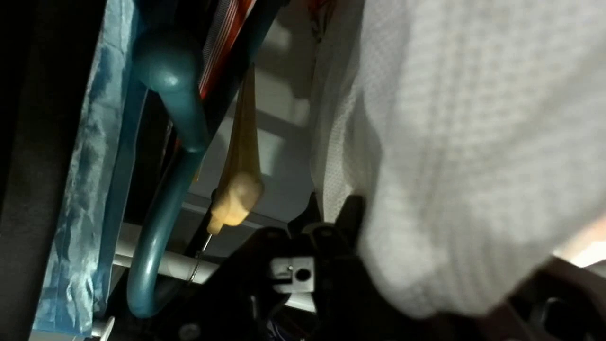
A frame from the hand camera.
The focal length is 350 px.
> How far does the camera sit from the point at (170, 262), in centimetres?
About 37.6 centimetres.
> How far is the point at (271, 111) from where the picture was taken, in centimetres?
About 59.2 centimetres.
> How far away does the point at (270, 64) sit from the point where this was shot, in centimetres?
About 57.4 centimetres.
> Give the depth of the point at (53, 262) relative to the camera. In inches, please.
About 7.7 inches.
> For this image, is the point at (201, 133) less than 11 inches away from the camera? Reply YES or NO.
YES.
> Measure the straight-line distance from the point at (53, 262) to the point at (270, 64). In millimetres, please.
About 451 millimetres.
